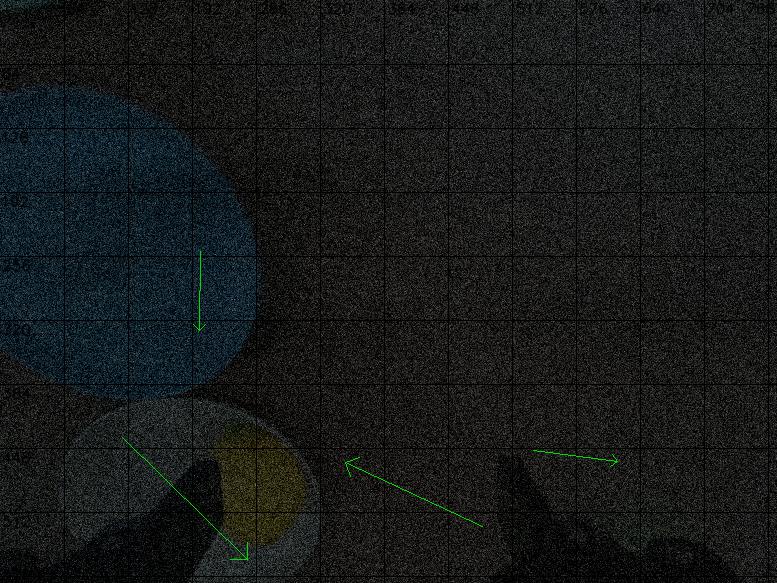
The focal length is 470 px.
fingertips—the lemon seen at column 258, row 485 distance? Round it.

0.18 meters

